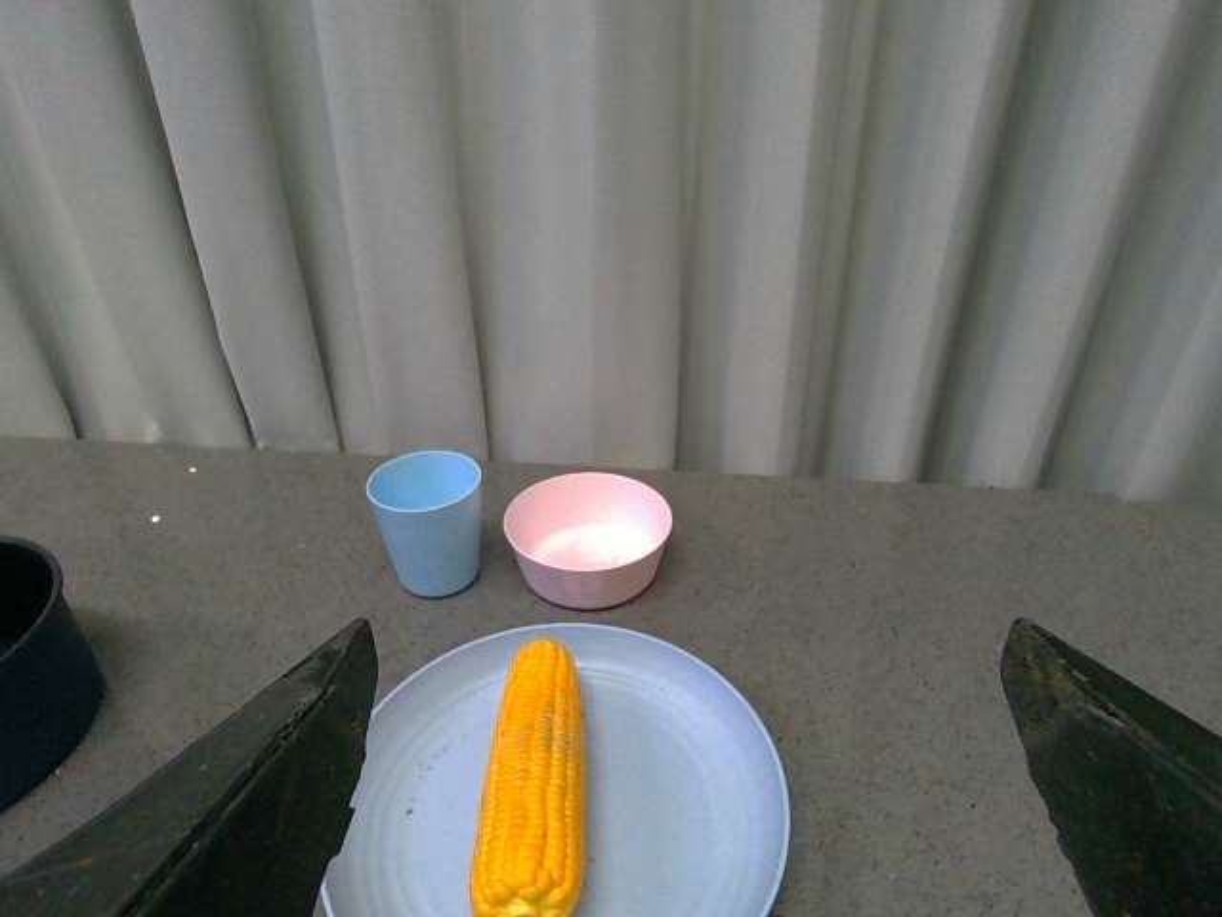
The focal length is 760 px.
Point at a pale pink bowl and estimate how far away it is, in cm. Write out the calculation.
Pixel: (587, 533)
Edges: (508, 540), (665, 540)
Span in pixels = 665 - 508 = 157 px
Actual span ≈ 11.2 cm
Depth = focal length · actual span / span in pixels = 760 · 11.2 / 157 = 54.2 cm
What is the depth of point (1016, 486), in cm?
66.6
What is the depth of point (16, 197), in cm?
62.5
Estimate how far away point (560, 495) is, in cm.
58.4
